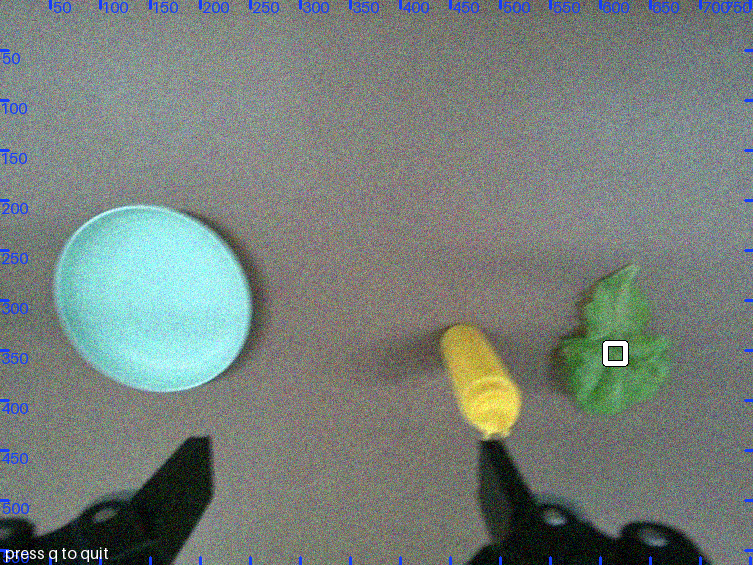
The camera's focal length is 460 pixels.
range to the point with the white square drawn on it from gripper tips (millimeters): 418
